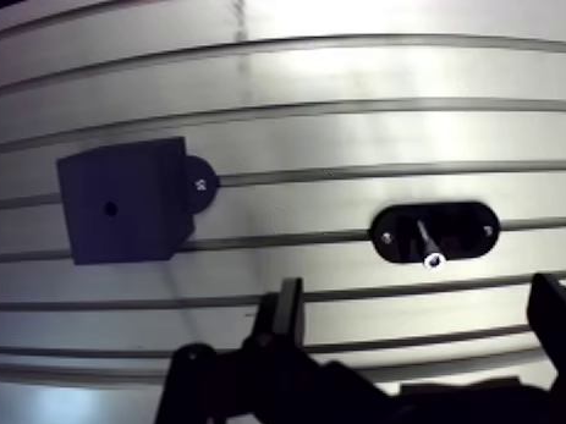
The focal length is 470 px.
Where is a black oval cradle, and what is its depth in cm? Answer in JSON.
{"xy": [468, 230], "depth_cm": 34.3}
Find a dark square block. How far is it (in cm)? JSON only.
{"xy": [125, 201], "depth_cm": 27.9}
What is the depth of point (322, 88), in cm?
33.3
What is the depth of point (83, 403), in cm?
39.1
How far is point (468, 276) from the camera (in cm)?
38.3
